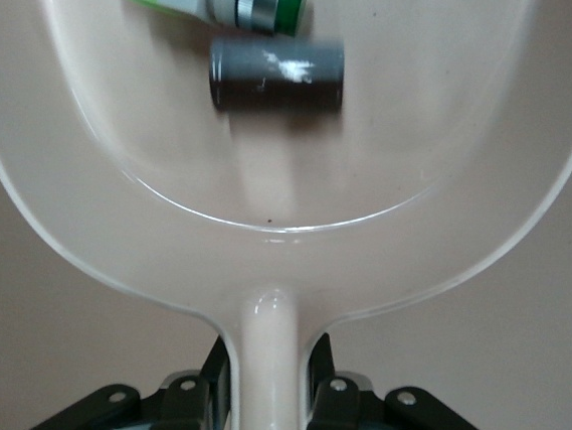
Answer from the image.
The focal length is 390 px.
The distance between the lens and the dustpan at column 424, row 108 is 16.5 centimetres.
Along the camera's viewing axis, the cylinder at column 275, row 74 is 16.3 centimetres out.
The point at column 392, row 74 lies at roughly 16.2 centimetres from the camera.
The point at column 105, row 301 lies at roughly 37.6 centimetres from the camera.
